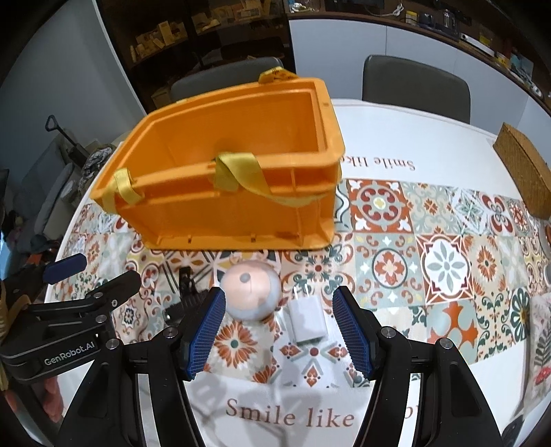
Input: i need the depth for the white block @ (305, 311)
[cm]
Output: The depth is 21.0cm.
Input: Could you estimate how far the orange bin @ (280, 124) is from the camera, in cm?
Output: It's roughly 29.0cm from the lens.
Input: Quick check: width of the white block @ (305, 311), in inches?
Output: It's about 1.4in across.
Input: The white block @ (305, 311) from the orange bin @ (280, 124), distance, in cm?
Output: Just about 26.1cm.
